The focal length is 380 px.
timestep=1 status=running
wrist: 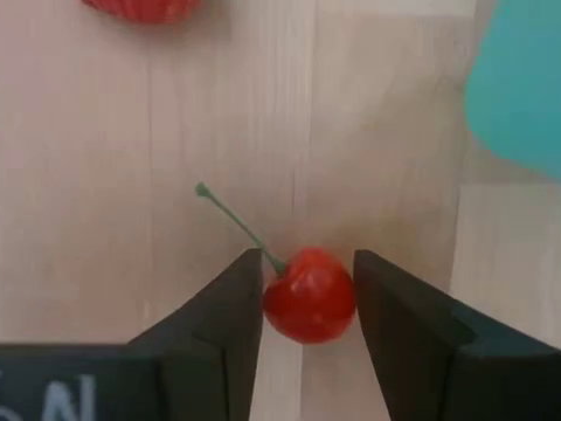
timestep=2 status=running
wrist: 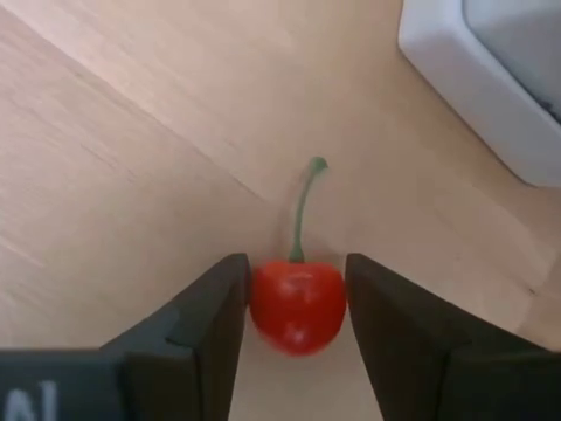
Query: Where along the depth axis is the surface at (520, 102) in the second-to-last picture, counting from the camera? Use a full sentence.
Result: From where the picture was taken, the surface at (520, 102) in the second-to-last picture is about 9.1 cm away.
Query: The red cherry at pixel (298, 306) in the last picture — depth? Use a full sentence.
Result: Measured from the camera, the red cherry at pixel (298, 306) in the last picture is 9.2 cm away.
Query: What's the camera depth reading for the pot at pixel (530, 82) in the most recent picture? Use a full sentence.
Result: The range from the camera to the pot at pixel (530, 82) in the most recent picture is 10.0 cm.
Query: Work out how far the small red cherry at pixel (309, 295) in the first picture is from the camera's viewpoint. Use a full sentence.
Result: Looking through the camera, the small red cherry at pixel (309, 295) in the first picture is about 10.4 cm away.
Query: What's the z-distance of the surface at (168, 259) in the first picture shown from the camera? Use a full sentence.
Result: Relative to the camera, the surface at (168, 259) in the first picture shown sits at a depth of 11.2 cm.
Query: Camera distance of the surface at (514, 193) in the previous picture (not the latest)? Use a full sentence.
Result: The surface at (514, 193) in the previous picture (not the latest) appears at a camera distance of 12.3 cm.
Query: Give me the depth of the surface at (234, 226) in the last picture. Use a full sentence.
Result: Along the camera's viewing axis, the surface at (234, 226) in the last picture is 10.8 cm out.
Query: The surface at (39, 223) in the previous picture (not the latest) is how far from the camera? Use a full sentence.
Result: The distance between the lens and the surface at (39, 223) in the previous picture (not the latest) is 10.5 cm.
